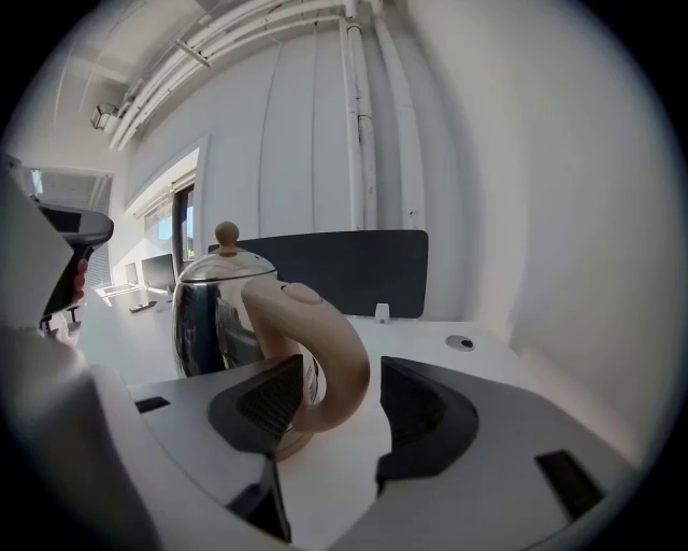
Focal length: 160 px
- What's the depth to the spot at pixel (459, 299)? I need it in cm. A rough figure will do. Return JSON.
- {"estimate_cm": 66}
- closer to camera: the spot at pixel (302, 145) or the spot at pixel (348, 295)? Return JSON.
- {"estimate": "spot at pixel (348, 295)"}
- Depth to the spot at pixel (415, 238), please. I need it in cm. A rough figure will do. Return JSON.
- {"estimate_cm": 38}
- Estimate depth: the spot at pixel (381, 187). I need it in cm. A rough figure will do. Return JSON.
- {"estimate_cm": 64}
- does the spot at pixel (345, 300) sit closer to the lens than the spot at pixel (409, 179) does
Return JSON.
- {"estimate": true}
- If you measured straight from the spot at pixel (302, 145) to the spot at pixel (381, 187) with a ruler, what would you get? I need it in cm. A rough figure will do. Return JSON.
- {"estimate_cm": 45}
